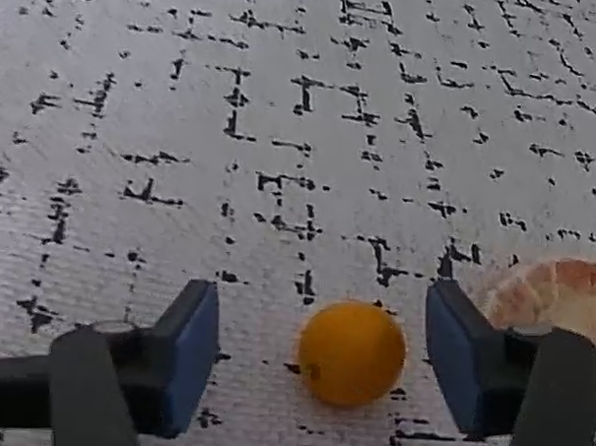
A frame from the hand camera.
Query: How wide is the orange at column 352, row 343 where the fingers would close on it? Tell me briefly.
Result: Width-wise, the orange at column 352, row 343 comes in at 0.025 metres.
